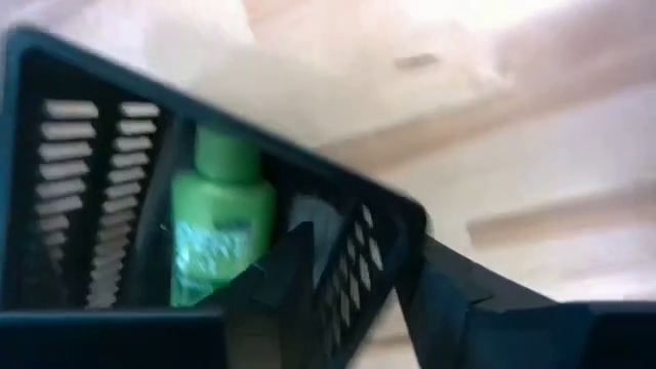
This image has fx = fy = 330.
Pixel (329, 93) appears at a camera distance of 123 millimetres.
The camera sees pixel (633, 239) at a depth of 117 millimetres.
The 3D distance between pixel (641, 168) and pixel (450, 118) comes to 64 millimetres.
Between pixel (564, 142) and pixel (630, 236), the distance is 42 millimetres.
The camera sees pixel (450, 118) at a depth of 118 millimetres.
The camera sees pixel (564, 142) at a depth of 113 millimetres.
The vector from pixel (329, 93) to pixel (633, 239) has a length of 120 millimetres.
